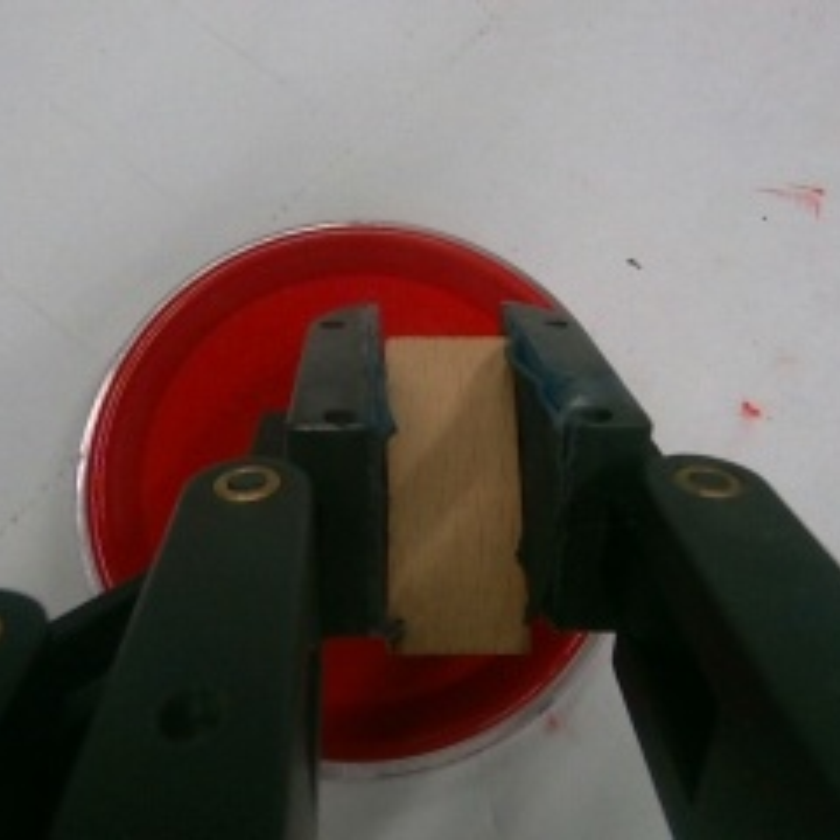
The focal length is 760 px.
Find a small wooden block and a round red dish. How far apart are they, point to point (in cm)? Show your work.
Small wooden block: at (456, 586), depth ≈ 9.1 cm
Round red dish: at (204, 369), depth ≈ 11.1 cm
Difference in the image plane ≈ 4.5 cm
Depth difference = 11.1 − 9.1 = 2.0 cm
Straight-line distance = √(difference in the image plane² + depth difference²) = √(4.5² + 2.0²) = 4.9 cm
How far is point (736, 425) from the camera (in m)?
0.126
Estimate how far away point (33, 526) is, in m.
0.117
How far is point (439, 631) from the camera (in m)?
0.090
